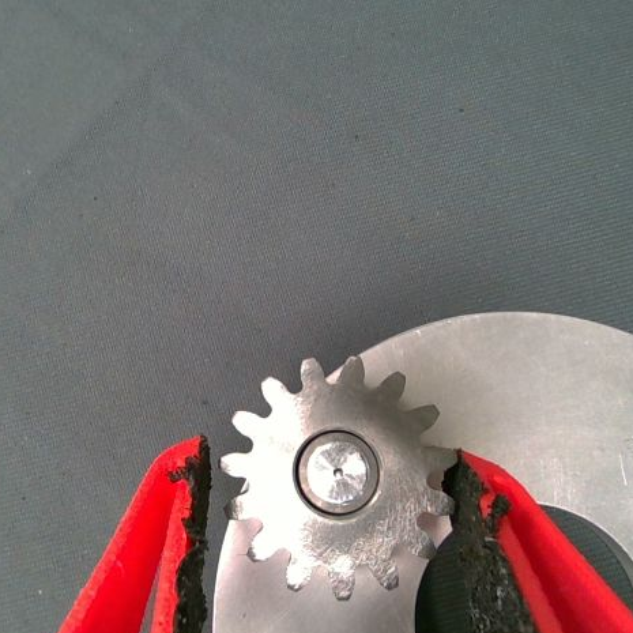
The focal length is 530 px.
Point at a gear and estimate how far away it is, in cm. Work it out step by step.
Pixel: (339, 466)
Edge pixels: (333, 383), (345, 597)
Apparent size = sqrt((345 - 333)**2 + (597 - 383)**2) = 214 px
Real size ~ 3.4 cm
Depth = focal length * real size / apparent size = 530 * 3.4 / 214 = 8.4 cm
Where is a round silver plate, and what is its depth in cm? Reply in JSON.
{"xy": [590, 411], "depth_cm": 11.1}
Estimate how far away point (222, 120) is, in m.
0.143
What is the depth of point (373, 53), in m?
0.144
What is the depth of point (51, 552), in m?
0.122
